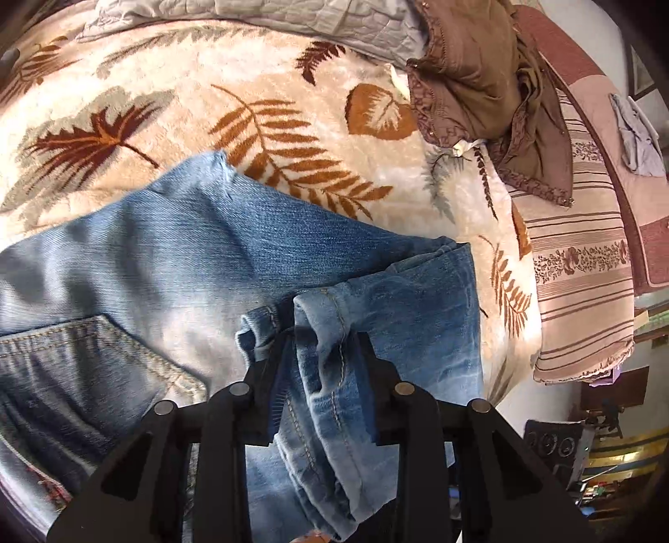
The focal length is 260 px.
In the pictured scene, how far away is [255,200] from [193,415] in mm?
103

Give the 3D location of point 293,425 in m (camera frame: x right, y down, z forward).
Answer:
(-0.015, 0.082, 0.120)

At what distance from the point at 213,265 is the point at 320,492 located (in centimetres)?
14.0

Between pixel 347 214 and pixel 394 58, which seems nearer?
pixel 347 214

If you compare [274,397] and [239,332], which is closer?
[274,397]

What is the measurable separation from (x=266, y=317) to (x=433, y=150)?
332 millimetres

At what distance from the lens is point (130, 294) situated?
0.311 feet

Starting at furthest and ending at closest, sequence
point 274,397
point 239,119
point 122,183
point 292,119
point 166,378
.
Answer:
point 292,119, point 239,119, point 122,183, point 166,378, point 274,397

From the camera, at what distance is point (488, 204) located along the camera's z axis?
1.194 feet

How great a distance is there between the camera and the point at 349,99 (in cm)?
25.7

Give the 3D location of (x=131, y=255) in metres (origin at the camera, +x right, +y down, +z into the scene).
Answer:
(-0.088, -0.008, 0.096)

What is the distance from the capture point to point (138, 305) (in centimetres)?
9.8

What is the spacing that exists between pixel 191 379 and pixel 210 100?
0.214 meters

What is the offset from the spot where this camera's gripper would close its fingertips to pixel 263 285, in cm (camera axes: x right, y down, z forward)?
(-3.3, -2.8, 1.3)

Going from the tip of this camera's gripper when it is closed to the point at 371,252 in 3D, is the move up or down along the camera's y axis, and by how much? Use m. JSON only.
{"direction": "up", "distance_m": 0.049}

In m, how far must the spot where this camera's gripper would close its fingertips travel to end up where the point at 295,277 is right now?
0.041

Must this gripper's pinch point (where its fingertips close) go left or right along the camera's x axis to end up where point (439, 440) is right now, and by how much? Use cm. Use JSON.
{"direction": "right", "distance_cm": 3.2}

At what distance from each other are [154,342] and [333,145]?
21.6 cm

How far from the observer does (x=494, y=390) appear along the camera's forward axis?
10.45 inches

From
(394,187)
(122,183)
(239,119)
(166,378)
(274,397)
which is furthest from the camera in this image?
(394,187)

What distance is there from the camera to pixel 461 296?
0.582 feet

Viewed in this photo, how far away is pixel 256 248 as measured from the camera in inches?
5.53

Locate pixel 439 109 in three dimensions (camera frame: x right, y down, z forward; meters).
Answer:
(0.180, -0.248, 0.303)

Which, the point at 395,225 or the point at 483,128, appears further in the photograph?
the point at 483,128

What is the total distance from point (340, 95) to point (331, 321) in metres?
0.269

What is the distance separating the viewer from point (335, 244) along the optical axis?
6.10 inches

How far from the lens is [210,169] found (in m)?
0.122
